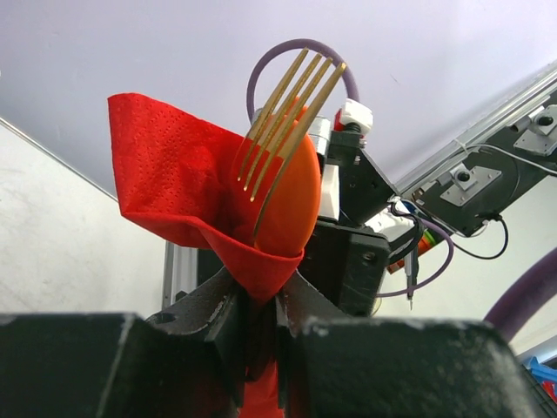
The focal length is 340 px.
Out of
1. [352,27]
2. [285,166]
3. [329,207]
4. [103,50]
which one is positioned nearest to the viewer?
[285,166]

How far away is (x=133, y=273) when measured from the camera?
0.551 m

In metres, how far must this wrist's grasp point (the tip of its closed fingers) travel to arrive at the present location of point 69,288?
0.394

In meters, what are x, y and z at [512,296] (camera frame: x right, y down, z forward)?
(0.059, 0.021, 0.085)

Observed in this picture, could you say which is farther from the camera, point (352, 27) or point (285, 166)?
point (352, 27)

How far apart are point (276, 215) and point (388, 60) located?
660mm

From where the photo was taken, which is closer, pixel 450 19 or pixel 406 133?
pixel 450 19

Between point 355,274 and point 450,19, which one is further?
point 450,19

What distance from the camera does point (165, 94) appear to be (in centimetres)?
60.7

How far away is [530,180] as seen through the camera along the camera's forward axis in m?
0.654

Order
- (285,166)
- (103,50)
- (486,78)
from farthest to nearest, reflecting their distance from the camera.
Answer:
(486,78)
(103,50)
(285,166)

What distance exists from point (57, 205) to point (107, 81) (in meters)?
0.228

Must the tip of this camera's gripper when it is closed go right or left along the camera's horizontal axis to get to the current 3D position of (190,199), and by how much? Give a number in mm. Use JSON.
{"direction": "left", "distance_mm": 21}

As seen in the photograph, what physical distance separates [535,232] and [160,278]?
2.355m

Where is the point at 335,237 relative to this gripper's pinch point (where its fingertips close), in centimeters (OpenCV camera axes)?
(3.8, -0.3, 4.5)

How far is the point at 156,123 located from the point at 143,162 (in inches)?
0.48

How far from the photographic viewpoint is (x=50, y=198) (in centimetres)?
50.4

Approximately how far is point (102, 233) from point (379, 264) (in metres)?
0.494

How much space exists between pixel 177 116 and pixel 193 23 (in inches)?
21.24

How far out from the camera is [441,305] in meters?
2.203

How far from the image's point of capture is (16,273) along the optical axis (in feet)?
1.279

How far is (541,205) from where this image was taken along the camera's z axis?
2.094 metres

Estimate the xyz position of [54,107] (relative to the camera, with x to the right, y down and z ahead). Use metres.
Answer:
(-0.383, -0.181, 0.583)

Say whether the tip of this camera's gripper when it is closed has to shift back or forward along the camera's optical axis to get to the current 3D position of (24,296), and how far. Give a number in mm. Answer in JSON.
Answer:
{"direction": "forward", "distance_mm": 232}

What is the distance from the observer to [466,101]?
726 mm

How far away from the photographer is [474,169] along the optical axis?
2.619 ft

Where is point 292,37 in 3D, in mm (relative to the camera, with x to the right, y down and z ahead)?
(28, -305, 593)
